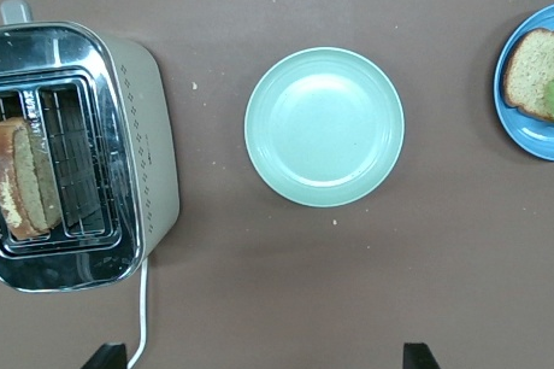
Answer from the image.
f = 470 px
### which direction should the robot hand go, and how much, to face the toaster at (137, 123) straight on
left by 5.8 inches / up by 3.5 inches

### Robot, how far forward along the tool axis is the slice at (22, 178) from your fingertips?
9.0 inches

### Work out how far left or right the slice at (22, 178) is from the claw.
left by 8.7 inches

### What's the camera depth reading for the toaster at (137, 123)?
18.0 inches

### I'd like to know the vertical offset, gripper frame, from my fingers' line to the slice at (22, 178).
up by 1.6 inches

